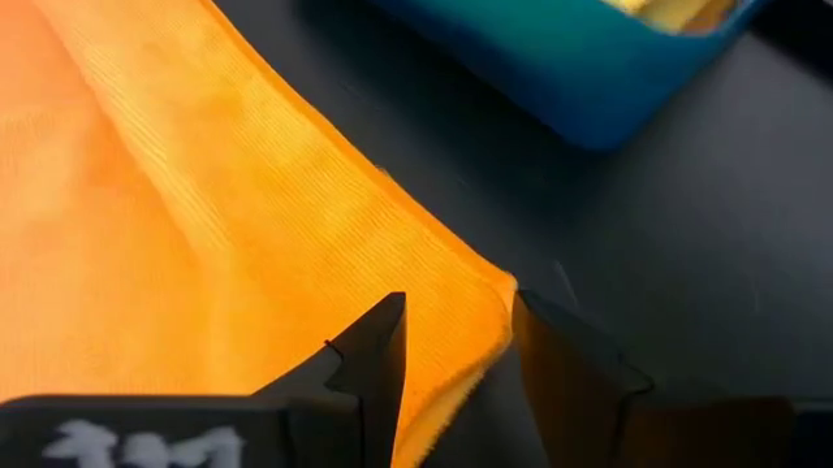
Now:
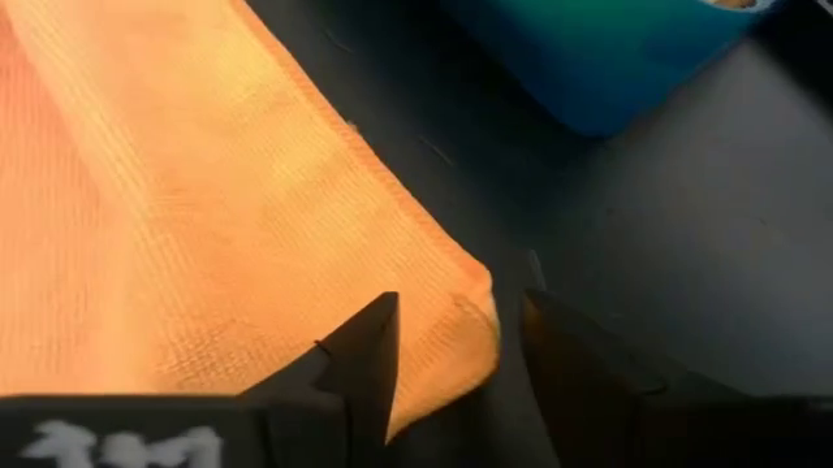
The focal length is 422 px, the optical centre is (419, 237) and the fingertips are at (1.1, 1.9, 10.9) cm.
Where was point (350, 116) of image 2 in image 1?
[382, 164]
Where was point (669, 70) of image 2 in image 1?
[656, 88]
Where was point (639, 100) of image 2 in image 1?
[637, 114]
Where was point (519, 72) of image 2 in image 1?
[526, 101]
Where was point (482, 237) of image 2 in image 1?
[512, 254]
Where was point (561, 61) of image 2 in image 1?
[561, 89]
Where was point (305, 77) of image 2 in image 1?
[340, 136]
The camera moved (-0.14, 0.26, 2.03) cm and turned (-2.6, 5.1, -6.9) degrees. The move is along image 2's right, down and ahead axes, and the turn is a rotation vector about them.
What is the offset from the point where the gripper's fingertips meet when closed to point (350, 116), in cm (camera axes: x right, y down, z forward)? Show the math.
In image 1: (382, 164)
Lens distortion: small
Corrected for the turn = (382, 164) rotated by (2.6, -5.1, 6.9) degrees = (354, 137)
Disparity in y = 137 - 116 = 21 px
Pixels from centre = 137 - 237 = -100 px
Depth = (focal length * move down - pixels from centre * move ahead) / disparity = (422 * 0.26 - (-100) * 2.03) / 21 = (109.72 - (-203)) / 21 = 312.72 / 21 = 14.9 cm
Right of the camera = (x - centre x) * depth / focal length = (350 - 419) * 14.9 / 422 = -2.4 cm
Down from the camera = (y - centre y) * depth / focal length = (116 - 237) * 14.9 / 422 = -4.3 cm
From the fingertips = (right, down, depth) - fingertips = (-2.4, -4.3, 14.9) - (1.1, 1.9, 10.9) = (-3.5, -6.2, 4.0) cm
Between the fingers? no
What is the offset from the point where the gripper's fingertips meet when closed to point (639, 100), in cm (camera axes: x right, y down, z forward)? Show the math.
In image 1: (637, 114)
Lens distortion: small
Corrected for the turn = (637, 114) rotated by (2.6, -5.1, 6.9) degrees = (608, 123)
Disparity in x = 608 - 639 = -31 px
Pixels from centre = 608 - 419 = 189 px
Depth = (focal length * move right - pixels from centre * move ahead) / disparity = (422 * (-0.14) - 189 * 2.03) / (-31) = (-59.08 - 383.67) / (-31) = -442.75 / (-31) = 14.3 cm
Right of the camera = (x - centre x) * depth / focal length = (639 - 419) * 14.3 / 422 = 7.5 cm
Down from the camera = (y - centre y) * depth / focal length = (100 - 237) * 14.3 / 422 = -4.6 cm
From the fingertips = (right, down, depth) - fingertips = (7.5, -4.6, 14.3) - (1.1, 1.9, 10.9) = (6.4, -6.5, 3.4) cm
Between the fingers? no
